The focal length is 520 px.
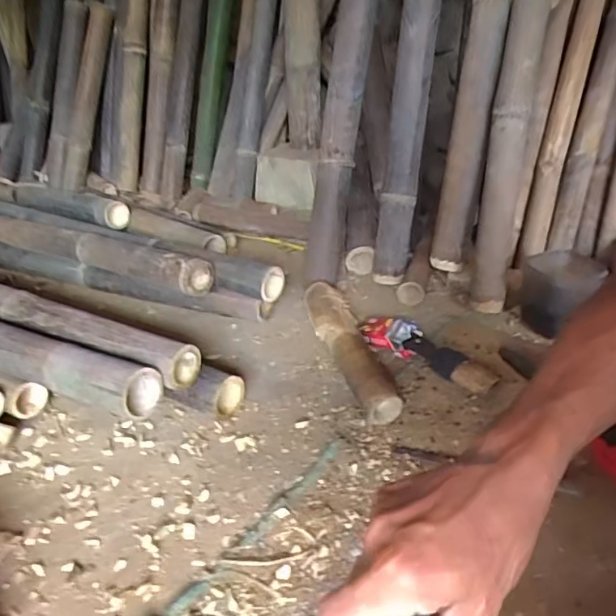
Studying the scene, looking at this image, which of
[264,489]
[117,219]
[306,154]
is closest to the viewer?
[264,489]

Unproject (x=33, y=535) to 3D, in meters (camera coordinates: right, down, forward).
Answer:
(-0.333, 0.276, 0.635)

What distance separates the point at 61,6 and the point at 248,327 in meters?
1.362

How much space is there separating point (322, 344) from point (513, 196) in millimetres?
465

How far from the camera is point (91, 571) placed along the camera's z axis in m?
0.593

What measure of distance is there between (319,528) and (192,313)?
0.540 meters

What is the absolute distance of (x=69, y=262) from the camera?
3.660ft

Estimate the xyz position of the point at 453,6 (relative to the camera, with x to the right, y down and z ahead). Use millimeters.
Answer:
(365, -754, 1312)

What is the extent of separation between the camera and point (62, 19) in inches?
64.60

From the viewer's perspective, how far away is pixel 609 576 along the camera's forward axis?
1.841 feet

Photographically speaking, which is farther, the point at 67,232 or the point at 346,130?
the point at 67,232

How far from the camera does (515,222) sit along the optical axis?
1.055m

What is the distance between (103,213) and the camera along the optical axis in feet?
4.270

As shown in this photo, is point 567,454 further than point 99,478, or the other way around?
point 99,478

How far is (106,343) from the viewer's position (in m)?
0.768

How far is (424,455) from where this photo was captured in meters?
0.710

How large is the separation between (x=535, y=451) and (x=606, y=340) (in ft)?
0.338

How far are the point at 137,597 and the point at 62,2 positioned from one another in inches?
69.13

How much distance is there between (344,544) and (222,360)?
414mm

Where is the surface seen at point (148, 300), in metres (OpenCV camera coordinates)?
(-0.327, -0.016, 1.075)

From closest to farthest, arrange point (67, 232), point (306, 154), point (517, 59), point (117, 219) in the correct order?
point (517, 59)
point (67, 232)
point (117, 219)
point (306, 154)

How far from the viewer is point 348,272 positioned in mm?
1145

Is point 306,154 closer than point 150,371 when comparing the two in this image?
No
